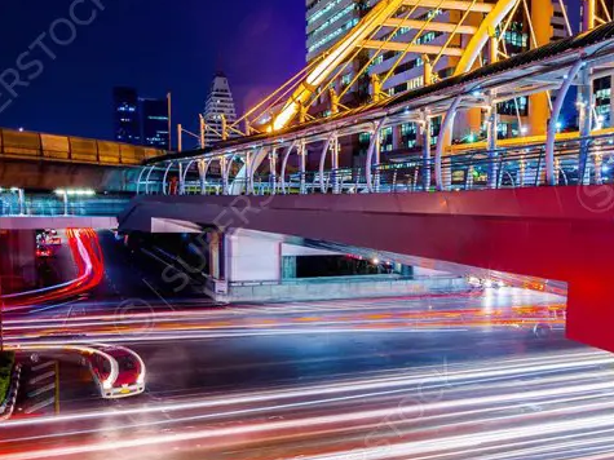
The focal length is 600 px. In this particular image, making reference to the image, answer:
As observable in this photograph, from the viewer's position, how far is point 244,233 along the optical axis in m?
31.6

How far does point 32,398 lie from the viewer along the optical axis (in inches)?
670

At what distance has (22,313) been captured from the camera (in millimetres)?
29566

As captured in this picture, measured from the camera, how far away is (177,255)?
54.5m

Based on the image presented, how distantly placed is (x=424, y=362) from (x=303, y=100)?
3648 cm

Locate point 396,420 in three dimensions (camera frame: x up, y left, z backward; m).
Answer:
(-4.87, -2.29, -15.00)

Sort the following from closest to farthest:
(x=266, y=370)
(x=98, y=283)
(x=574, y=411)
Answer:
(x=574, y=411)
(x=266, y=370)
(x=98, y=283)

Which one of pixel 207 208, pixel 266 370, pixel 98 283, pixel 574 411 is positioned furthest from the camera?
pixel 98 283

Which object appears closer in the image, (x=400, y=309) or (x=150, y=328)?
(x=150, y=328)

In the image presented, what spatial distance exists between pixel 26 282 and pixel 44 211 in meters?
5.03

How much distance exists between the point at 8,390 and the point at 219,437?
7017mm

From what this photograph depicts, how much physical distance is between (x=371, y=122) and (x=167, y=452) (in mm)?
8782

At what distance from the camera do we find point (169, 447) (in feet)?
44.5

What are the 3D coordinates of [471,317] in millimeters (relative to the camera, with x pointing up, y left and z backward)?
(-4439, -8305, -29671)

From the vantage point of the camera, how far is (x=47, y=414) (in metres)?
15.8

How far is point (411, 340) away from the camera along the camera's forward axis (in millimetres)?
24553

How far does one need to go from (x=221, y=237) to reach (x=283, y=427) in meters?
20.7

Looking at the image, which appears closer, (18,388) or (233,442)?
(233,442)

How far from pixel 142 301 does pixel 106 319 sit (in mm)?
4988

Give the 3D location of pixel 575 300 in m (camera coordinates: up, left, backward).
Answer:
(-0.92, -3.49, -7.56)

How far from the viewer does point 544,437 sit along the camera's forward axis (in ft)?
45.5

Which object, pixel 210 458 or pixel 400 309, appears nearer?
pixel 210 458

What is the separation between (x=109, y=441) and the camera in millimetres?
14008
